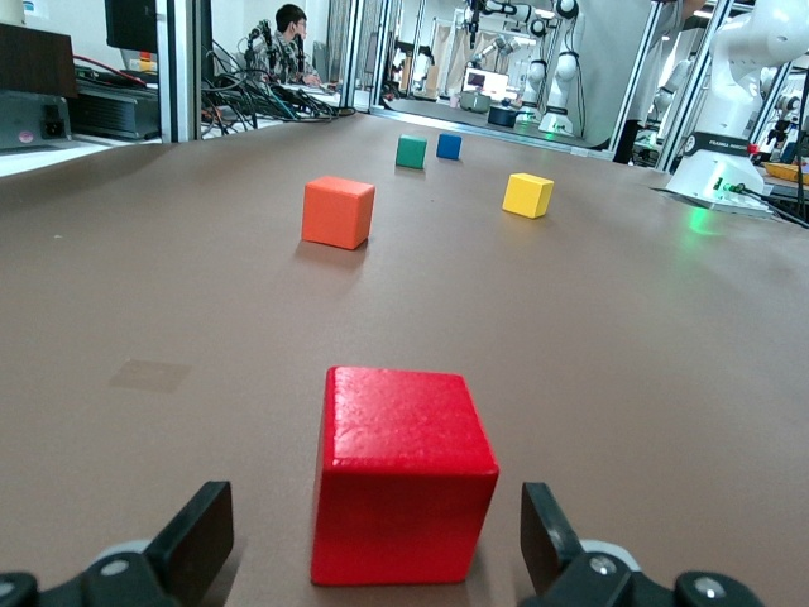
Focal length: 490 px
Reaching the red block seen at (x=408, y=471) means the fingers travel 1.0 cm right, 2.2 cm up and 3.2 cm back.
